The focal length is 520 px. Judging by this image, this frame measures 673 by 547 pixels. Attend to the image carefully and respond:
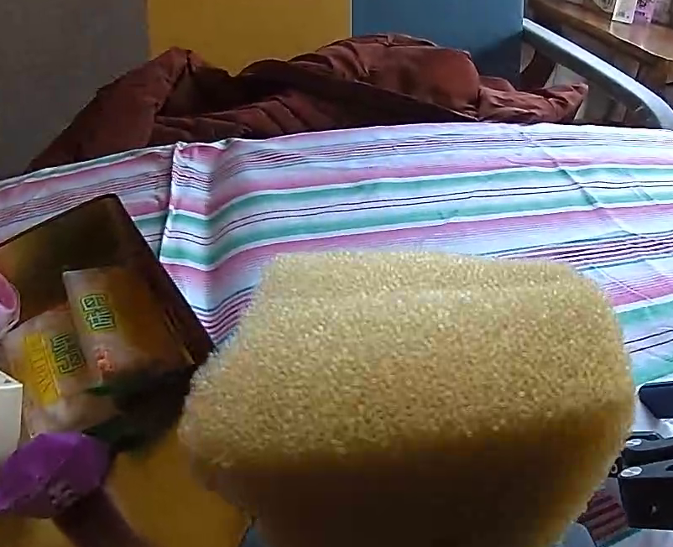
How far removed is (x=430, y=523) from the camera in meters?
0.060

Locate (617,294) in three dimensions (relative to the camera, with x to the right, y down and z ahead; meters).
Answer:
(0.191, 0.010, 0.315)

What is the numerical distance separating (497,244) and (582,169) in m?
0.175

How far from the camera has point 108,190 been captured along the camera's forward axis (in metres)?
0.418

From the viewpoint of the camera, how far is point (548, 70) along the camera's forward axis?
1264 millimetres

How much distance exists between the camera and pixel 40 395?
0.750 ft

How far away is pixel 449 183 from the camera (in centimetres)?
41.7

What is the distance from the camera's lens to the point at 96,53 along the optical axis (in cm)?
83.1

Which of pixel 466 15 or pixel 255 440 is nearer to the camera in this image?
pixel 255 440

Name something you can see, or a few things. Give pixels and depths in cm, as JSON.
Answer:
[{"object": "big yellow sponge", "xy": [410, 434], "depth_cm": 5.2}, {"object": "purple wrapper", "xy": [49, 476], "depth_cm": 17.2}, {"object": "maroon garment", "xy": [318, 90], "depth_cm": 57.2}, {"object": "striped cloth", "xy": [419, 199], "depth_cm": 39.6}]

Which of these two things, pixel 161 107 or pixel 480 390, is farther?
pixel 161 107

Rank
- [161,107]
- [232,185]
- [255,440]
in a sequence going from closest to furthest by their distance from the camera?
[255,440], [232,185], [161,107]

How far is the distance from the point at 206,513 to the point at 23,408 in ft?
0.367

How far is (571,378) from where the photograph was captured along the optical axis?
0.053m

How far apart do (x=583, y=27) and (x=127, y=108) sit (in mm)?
988

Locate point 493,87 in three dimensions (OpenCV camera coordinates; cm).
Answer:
(22.2, -28.1, 70.3)

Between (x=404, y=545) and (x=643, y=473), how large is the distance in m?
0.105

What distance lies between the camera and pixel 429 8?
91.0 cm
